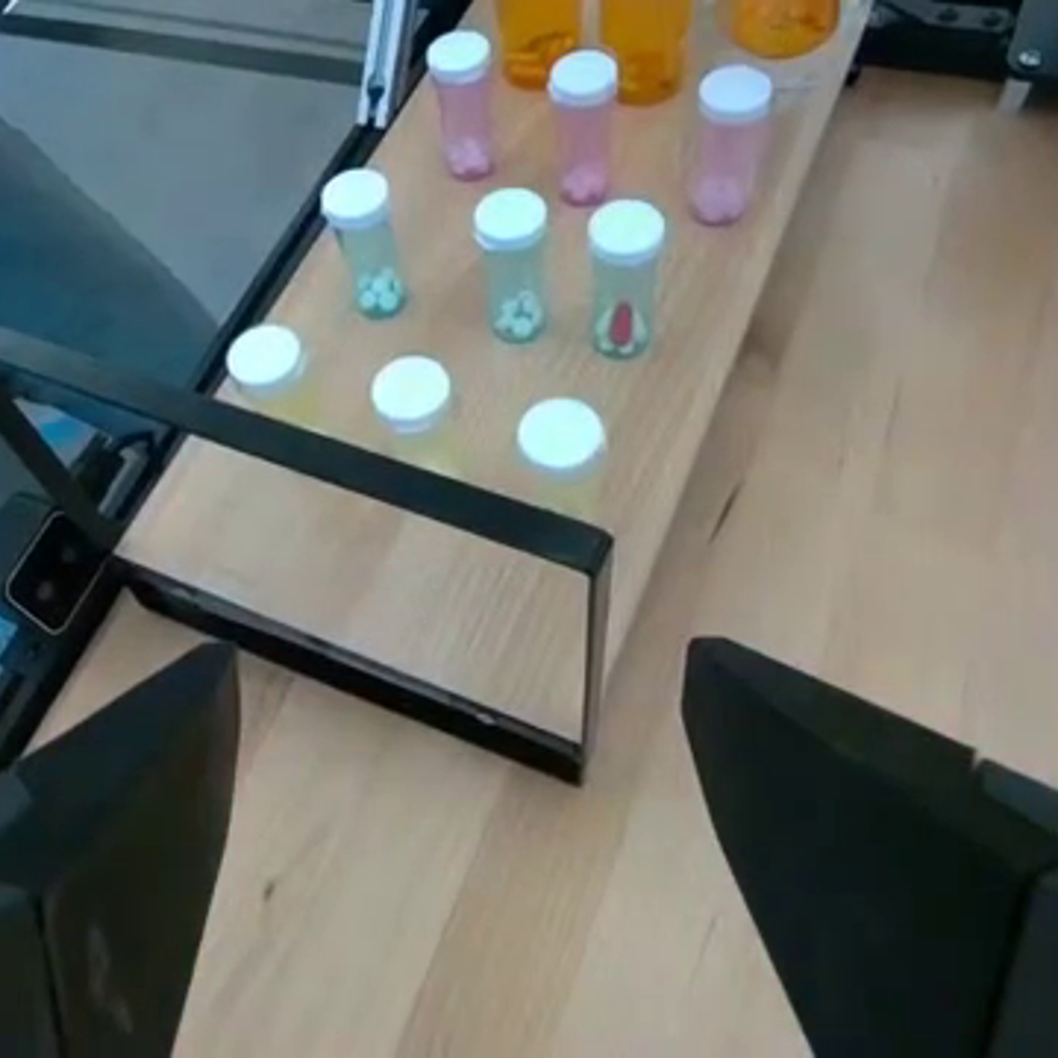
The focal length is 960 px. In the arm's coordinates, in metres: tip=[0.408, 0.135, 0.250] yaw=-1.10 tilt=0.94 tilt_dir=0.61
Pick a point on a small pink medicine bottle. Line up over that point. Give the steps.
Small pink medicine bottle: pixel (736, 89)
Where the gripper would land: (565, 980)
Offset right in the picture: about 0.097 m
Offset up in the picture: about 0.294 m
Picture right, in the arm's axes = (cos(yaw), sin(yaw)) = (cos(-1.10), sin(-1.10)) = (0.454, -0.891)
Picture up, in the arm's axes = (-sin(yaw), cos(yaw)) = (0.891, 0.454)
Move = offset right * picture right + offset up * picture up = 0.097 * (0.454, -0.891) + 0.294 * (0.891, 0.454) = (0.306, 0.047) m
New position = tip + move = (0.408, 0.135) + (0.306, 0.047) = (0.714, 0.182) m
Distance to move = sqrt(0.306^2 + 0.047^2) = 0.310 m
Lined up already (within 0.02 m)? 0.310 >= 0.02, so no
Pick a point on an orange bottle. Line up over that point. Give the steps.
Orange bottle: pixel (527, 48)
Where the gripper would land: (565, 980)
Offset right in the picture: about 0.023 m (measured in the arm's xy plane; from this camera angle, the point appears left of the landing spot)
Offset up in the picture: about 0.402 m
Picture right, in the arm's axes = (cos(yaw), sin(yaw)) = (cos(-1.10), sin(-1.10)) = (0.454, -0.891)
Picture up, in the arm's axes = (-sin(yaw), cos(yaw)) = (0.891, 0.454)
Move = offset right * picture right + offset up * picture up = 0.023 * (0.454, -0.891) + 0.402 * (0.891, 0.454) = (0.369, 0.162) m
New position = tip + move = (0.408, 0.135) + (0.369, 0.162) = (0.777, 0.297) m
Distance to move = sqrt(0.369^2 + 0.162^2) = 0.403 m
Lined up already (within 0.02 m)? 0.403 >= 0.02, so no
